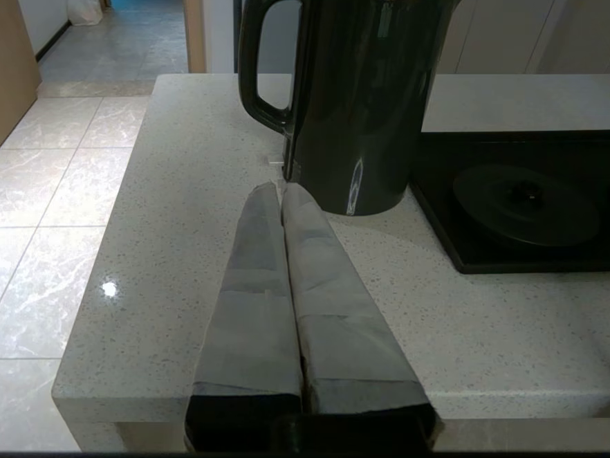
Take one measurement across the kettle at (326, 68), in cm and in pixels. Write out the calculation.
Actual span ≈ 18.4 cm
Opposite edges: (240, 40), (427, 102)
Span in pixels = √((427 - 240)² + (102 - 40)²) = 197 px
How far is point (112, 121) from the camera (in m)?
2.57
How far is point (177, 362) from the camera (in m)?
0.35
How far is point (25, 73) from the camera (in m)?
2.70
